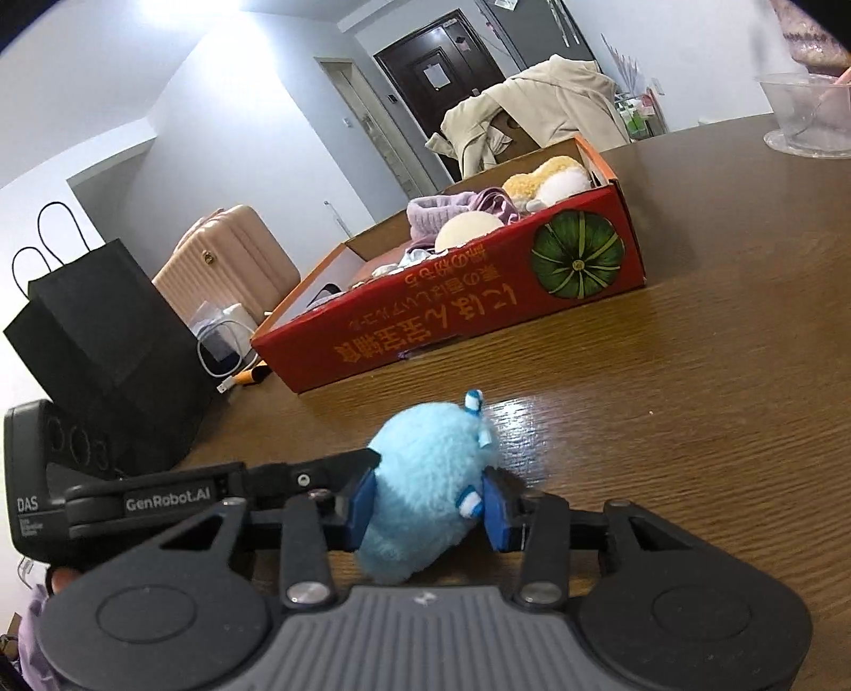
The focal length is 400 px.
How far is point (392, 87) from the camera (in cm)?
369.0
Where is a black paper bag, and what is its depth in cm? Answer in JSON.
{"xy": [99, 337], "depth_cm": 38.1}
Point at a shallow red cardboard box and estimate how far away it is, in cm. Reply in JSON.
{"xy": [485, 286], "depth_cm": 24.5}
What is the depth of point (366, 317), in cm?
28.5
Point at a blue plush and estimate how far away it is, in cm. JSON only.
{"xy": [435, 449], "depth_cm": 13.3}
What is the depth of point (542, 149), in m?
0.36
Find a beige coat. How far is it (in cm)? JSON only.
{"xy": [559, 97], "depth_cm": 81.3}
